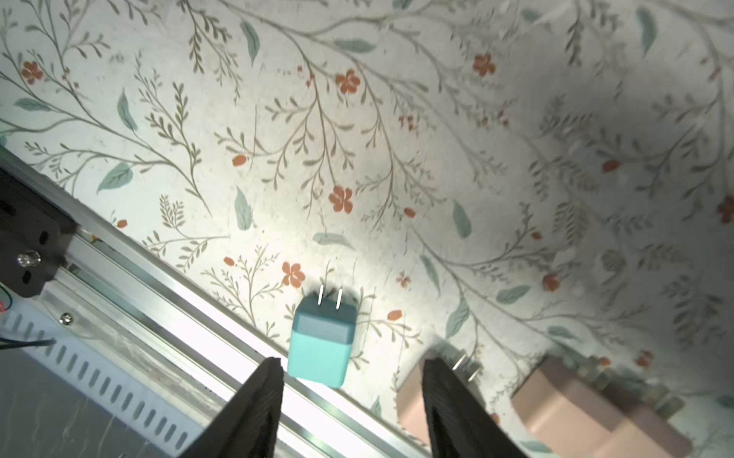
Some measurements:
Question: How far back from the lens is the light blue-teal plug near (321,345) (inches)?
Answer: 6.7

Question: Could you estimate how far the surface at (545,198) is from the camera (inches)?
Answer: 6.9

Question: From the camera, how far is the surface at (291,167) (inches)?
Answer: 7.3

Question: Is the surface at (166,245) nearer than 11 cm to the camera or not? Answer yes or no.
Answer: No.

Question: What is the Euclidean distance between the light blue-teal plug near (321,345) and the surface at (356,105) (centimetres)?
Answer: 15.3

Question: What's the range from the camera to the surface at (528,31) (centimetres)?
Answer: 16.6

